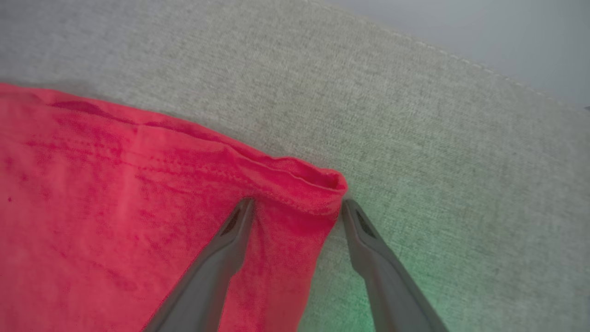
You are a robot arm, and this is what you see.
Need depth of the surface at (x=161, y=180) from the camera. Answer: ~10.6 centimeters
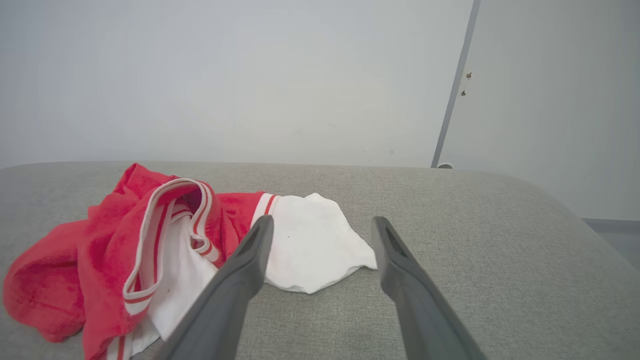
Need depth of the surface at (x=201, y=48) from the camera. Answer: ~48.1 centimeters
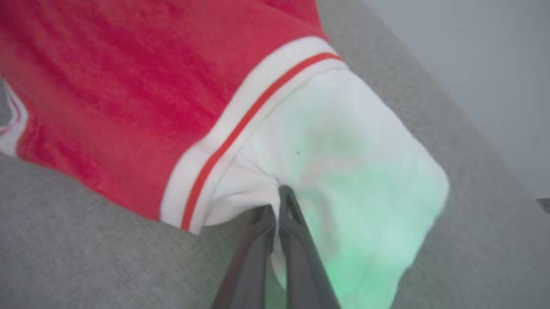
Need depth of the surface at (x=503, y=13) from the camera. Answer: ~21.6 centimeters
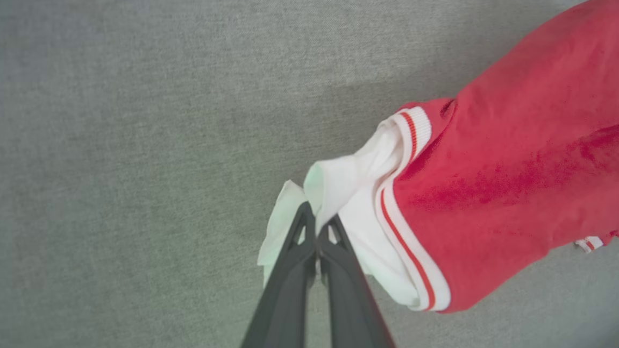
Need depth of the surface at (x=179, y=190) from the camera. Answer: ~15.1 centimeters
